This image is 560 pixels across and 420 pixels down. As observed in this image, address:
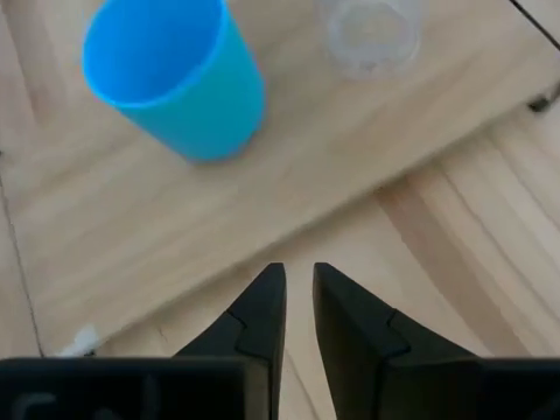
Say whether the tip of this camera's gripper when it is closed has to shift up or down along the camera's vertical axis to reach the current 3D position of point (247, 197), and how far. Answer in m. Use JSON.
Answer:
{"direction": "up", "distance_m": 0.028}

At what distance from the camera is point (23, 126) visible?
39.7 centimetres

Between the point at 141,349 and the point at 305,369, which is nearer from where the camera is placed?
the point at 305,369

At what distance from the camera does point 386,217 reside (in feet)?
0.922

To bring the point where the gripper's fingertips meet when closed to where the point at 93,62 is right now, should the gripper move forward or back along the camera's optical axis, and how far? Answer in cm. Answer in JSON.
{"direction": "forward", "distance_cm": 8.8}

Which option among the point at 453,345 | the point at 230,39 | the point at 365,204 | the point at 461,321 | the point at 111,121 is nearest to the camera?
the point at 453,345

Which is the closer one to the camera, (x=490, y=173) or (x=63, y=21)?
(x=490, y=173)

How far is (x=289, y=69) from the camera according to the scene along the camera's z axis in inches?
11.13

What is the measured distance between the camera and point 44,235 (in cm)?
29.8

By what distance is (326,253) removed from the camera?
28.5 centimetres

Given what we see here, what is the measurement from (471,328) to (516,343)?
0.026 m

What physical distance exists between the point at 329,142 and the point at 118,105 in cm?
13.6

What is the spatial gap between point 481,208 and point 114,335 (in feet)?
0.900

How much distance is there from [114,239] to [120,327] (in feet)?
0.211

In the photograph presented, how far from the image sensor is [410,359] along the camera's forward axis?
5.8 centimetres

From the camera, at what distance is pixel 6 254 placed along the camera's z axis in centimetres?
36.0

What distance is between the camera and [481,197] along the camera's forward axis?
0.881ft

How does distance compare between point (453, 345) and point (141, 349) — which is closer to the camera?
point (453, 345)

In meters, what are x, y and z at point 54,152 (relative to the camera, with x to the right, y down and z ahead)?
(-0.193, -0.049, 0.317)

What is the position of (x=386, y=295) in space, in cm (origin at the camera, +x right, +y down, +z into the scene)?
(7.5, 6.0, 26.8)

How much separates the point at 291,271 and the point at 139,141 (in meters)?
0.157

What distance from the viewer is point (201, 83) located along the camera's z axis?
18.5 centimetres

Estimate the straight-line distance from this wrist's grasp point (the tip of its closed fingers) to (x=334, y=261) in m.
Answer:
0.177

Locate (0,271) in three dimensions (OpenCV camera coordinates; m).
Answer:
(-0.271, 0.059, 0.357)

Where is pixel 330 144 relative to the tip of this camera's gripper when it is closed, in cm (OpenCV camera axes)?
(2.7, -6.4, 15.1)

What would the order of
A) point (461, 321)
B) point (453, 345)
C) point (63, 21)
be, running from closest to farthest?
point (453, 345), point (461, 321), point (63, 21)

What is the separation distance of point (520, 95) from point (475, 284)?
12.4 cm
